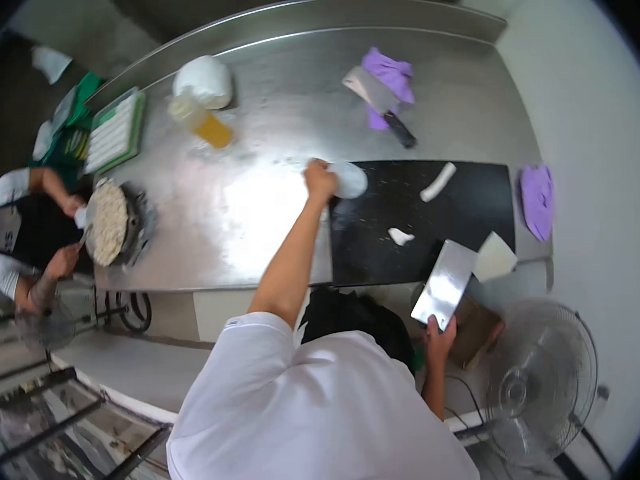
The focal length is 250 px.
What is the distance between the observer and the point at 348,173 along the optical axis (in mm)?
591

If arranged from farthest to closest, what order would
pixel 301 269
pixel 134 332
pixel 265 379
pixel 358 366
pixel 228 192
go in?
pixel 134 332 > pixel 228 192 > pixel 301 269 > pixel 358 366 > pixel 265 379

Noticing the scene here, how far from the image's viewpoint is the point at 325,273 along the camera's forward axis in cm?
61.4

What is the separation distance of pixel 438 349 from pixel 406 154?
0.487 metres

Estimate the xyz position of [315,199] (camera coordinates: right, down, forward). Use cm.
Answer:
(-0.8, -7.7, 47.0)

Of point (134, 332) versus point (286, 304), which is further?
point (134, 332)

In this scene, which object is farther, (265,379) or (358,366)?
(358,366)

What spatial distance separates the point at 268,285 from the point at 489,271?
0.556 m

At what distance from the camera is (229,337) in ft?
0.932

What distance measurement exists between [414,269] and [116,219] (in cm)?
89.7

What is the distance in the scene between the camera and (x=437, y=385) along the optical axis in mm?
420

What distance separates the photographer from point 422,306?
52.6 centimetres

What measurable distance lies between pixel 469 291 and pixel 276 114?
1.191 meters

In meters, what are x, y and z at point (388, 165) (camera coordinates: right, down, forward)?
(0.177, -0.192, 0.600)

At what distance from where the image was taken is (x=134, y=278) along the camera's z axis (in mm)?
693

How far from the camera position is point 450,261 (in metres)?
0.526

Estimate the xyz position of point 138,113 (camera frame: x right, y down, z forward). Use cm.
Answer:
(-67.2, -49.0, 64.5)

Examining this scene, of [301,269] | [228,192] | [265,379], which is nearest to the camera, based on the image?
[265,379]

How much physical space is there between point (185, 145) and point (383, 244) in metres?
0.670

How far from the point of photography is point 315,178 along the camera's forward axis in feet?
1.654

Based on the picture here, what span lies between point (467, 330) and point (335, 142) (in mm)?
1023

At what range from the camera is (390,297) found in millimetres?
1371
